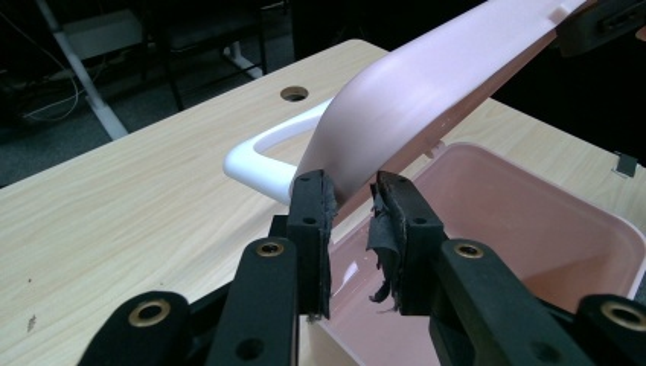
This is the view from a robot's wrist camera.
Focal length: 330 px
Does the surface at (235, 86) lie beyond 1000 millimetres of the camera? Yes.
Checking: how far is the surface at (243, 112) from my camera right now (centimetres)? Approximately 54.5 centimetres.
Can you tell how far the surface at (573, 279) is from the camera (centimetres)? About 28.7 centimetres from the camera.
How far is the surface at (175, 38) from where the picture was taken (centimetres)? Estimated at 117.4 centimetres.
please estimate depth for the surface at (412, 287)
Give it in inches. Approximately 3.1 inches.
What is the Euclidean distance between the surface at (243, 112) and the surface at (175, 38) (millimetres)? ~842 millimetres
